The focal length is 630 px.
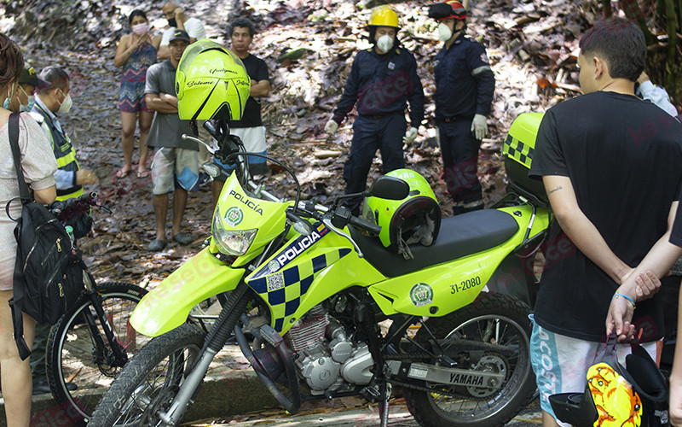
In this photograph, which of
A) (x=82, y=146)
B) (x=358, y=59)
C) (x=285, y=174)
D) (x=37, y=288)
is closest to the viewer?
(x=37, y=288)

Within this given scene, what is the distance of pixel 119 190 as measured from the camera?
7676 mm

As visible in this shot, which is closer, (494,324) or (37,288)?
(37,288)

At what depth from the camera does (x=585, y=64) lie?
2.54m

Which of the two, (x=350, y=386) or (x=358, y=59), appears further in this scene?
(x=358, y=59)

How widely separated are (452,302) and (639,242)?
122cm

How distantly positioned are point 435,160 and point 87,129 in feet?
17.9

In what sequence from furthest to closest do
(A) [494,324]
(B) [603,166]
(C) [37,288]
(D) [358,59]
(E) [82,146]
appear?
(E) [82,146]
(D) [358,59]
(A) [494,324]
(C) [37,288]
(B) [603,166]

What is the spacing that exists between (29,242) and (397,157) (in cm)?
385

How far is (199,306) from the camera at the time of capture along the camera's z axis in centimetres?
357

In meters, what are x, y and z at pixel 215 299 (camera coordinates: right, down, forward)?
(-0.71, 0.48, 3.55)

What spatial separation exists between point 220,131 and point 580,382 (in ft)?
7.18

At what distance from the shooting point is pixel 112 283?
3969 millimetres

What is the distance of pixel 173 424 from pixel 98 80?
9580mm

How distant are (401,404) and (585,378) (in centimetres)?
177

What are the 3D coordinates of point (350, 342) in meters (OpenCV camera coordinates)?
(0.05, 0.71, 3.46)

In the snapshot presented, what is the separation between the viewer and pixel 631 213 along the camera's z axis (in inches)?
96.7

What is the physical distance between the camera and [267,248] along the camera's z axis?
10.7 feet

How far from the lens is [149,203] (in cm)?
737

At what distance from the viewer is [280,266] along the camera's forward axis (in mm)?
3170

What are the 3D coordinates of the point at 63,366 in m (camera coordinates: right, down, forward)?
(-1.69, 0.93, 3.84)

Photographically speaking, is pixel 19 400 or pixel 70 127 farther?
pixel 70 127

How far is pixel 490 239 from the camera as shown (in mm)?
3648
